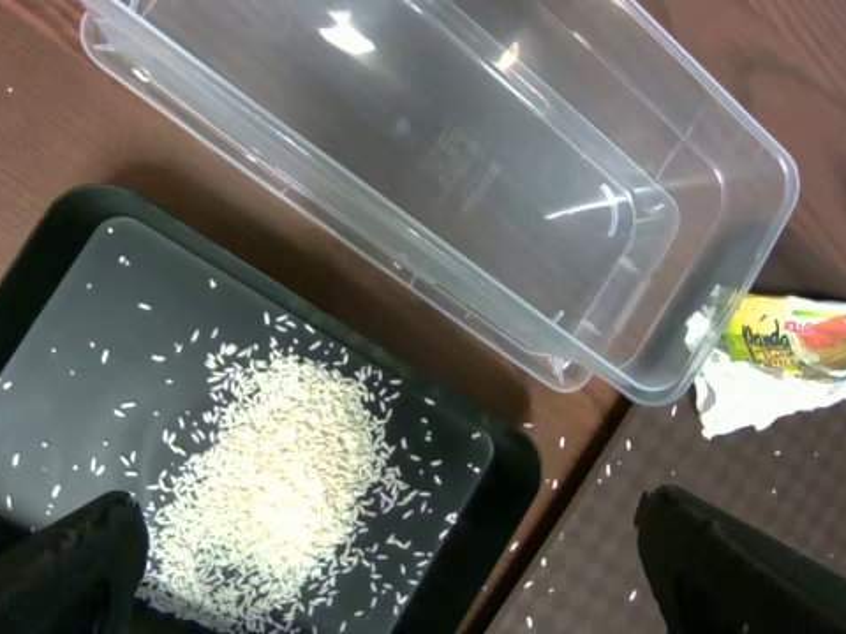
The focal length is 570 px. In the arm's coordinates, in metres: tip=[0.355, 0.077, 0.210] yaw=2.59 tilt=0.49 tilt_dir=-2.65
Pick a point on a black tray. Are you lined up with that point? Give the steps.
Black tray: at (23, 397)
Where the gripper would land: (279, 368)
Offset right in the image ≈ -0.121 m
Offset up in the image ≈ -0.012 m
Image right, in the arm's axes = (cos(yaw), sin(yaw)) = (cos(2.59), sin(2.59)) = (-0.852, 0.524)
Image up, in the arm's axes = (-sin(yaw), cos(yaw)) = (-0.524, -0.852)
Move = offset right × image right + offset up × image up = -0.121 × (-0.852, 0.524) + (-0.012) × (-0.524, -0.852) = (0.109, -0.053) m
New position = tip + move = (0.355, 0.077) + (0.109, -0.053) = (0.464, 0.024) m
Distance to move = √(0.109² + (-0.053)²) = 0.121 m
Lined up (within 0.02 m)? 0.121 ≥ 0.02, so no
